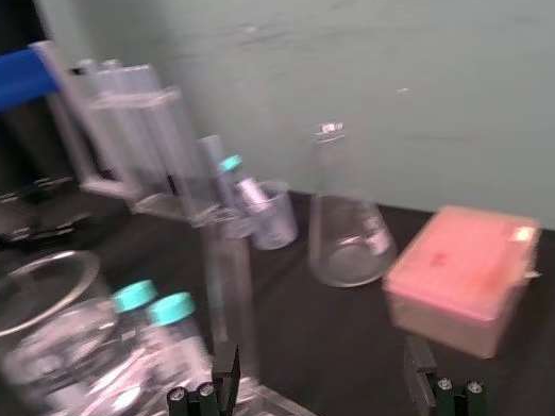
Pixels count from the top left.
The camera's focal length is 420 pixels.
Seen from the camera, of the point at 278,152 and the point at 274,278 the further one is the point at 278,152.
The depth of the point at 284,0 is 28 inches.
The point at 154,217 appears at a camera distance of 25 inches.
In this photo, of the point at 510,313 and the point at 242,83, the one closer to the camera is the point at 510,313.
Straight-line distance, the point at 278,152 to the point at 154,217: 14 inches.
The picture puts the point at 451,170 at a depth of 27 inches.
